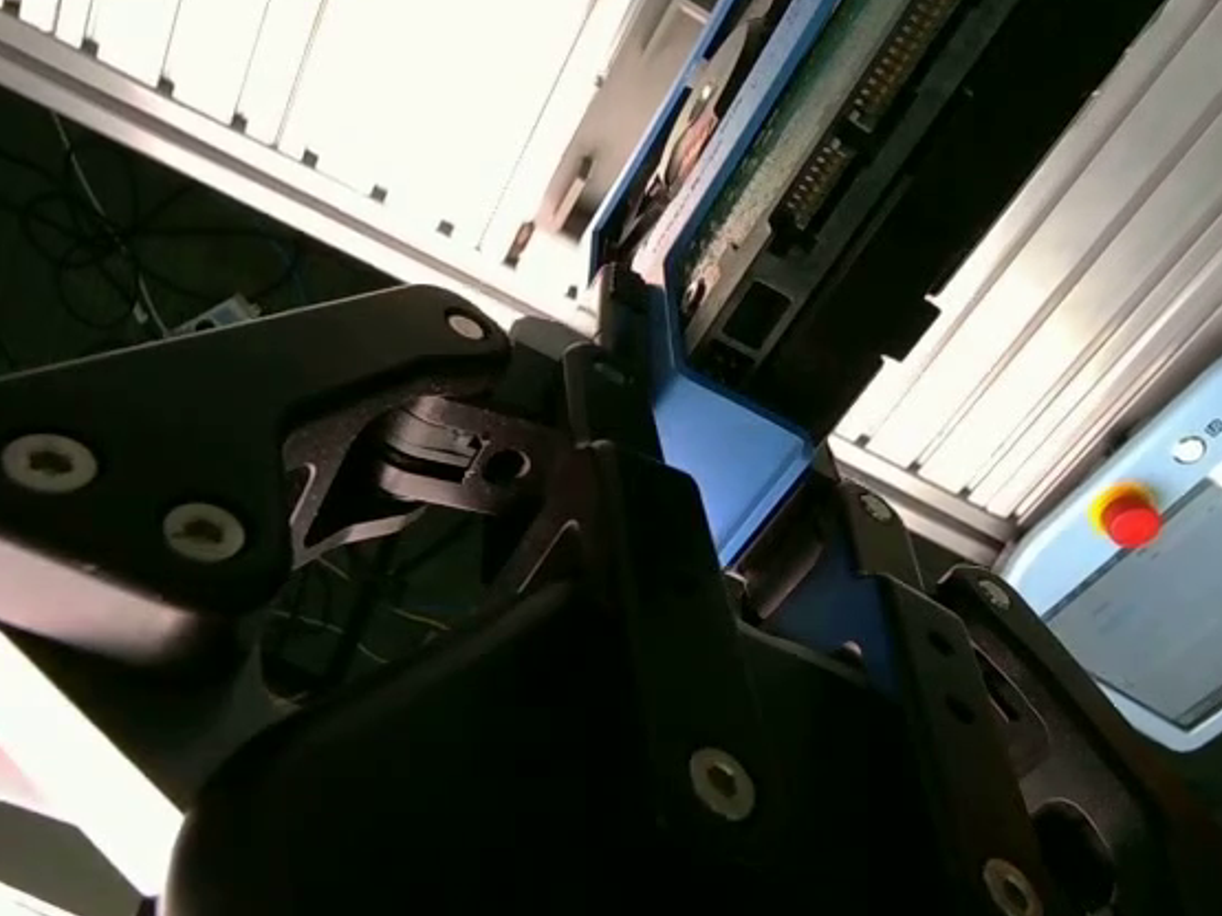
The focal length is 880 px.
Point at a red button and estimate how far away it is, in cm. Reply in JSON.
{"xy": [1132, 522], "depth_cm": 49.4}
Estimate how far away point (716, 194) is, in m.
0.157
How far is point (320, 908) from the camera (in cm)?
5.3
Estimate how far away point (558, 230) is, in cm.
44.2
